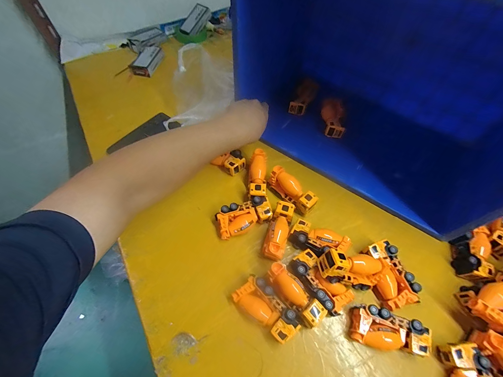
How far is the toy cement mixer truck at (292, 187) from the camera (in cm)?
46.8
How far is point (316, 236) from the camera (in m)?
0.410
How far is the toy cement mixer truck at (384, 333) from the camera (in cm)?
35.7
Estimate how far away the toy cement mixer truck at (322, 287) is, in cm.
39.1
